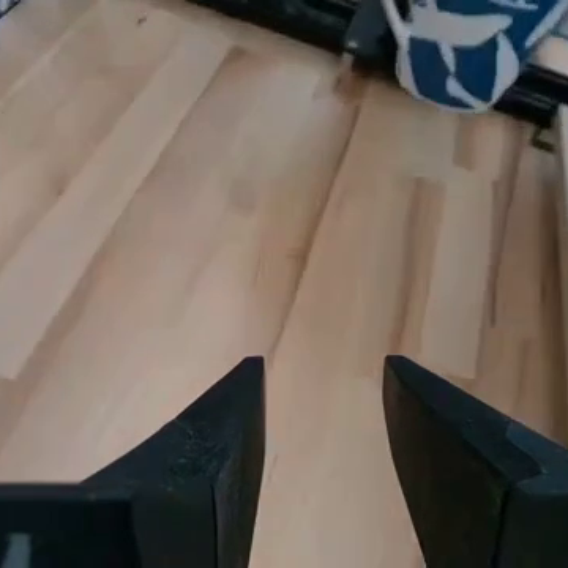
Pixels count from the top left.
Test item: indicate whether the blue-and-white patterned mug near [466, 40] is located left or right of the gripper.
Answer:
right
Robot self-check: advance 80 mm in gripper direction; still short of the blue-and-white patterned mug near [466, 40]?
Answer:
yes
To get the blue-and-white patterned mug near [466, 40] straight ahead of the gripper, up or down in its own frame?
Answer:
up
